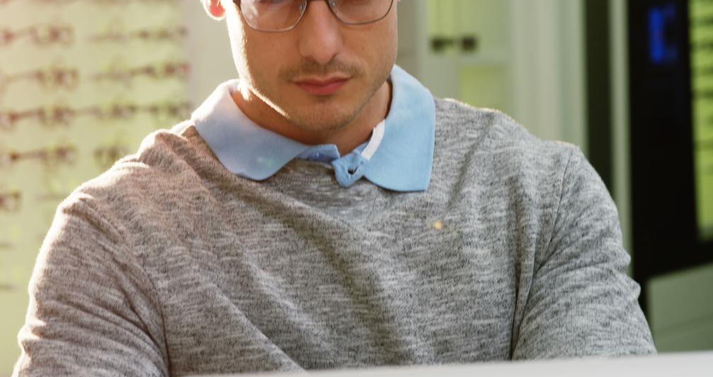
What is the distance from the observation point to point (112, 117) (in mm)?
3469

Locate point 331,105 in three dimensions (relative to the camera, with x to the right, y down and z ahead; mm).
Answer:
(-30, -103, 1305)

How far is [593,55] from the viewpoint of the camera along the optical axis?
3.83m

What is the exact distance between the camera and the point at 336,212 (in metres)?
1.34

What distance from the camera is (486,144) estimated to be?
143cm

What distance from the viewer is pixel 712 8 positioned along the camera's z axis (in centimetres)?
440

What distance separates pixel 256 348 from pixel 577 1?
2.90m

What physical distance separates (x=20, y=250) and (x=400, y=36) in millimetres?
1436

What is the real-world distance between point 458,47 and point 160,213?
264 centimetres

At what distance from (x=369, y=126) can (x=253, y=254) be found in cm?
27

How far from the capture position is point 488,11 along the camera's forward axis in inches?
154

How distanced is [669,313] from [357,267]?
116 inches

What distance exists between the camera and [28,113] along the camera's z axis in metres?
3.35

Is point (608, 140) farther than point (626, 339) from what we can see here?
Yes

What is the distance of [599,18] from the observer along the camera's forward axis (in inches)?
149

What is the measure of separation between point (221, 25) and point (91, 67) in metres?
0.47

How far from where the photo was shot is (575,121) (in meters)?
3.90

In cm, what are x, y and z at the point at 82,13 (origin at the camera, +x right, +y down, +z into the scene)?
(-90, -57, 345)

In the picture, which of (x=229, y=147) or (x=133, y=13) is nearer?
(x=229, y=147)

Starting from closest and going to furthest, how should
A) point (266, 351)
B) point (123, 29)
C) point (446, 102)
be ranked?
point (266, 351)
point (446, 102)
point (123, 29)

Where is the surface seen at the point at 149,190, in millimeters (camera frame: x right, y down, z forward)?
(-259, 3, 1316)

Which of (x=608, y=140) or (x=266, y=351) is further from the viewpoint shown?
(x=608, y=140)

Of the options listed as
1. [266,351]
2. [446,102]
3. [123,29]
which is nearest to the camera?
[266,351]
